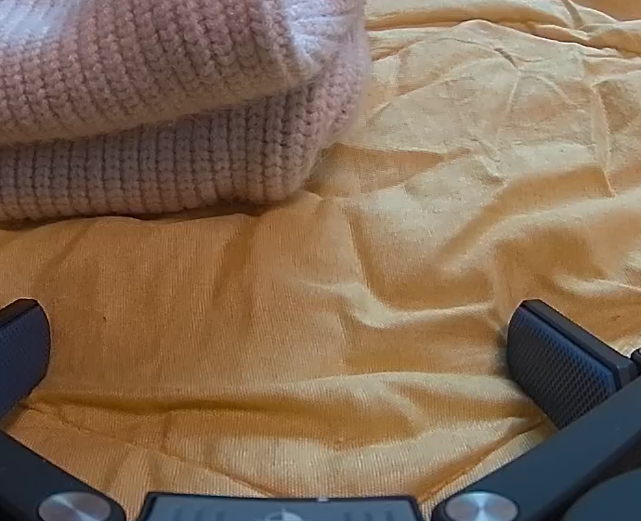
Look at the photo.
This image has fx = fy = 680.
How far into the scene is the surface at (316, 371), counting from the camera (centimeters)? 13.9 centimeters
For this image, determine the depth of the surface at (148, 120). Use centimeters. 13.8 centimeters
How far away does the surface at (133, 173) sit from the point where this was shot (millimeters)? 152 millimeters
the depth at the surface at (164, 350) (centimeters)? 14.0 centimeters
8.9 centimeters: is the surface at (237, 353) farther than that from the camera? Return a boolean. true
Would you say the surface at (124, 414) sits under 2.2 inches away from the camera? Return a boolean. false
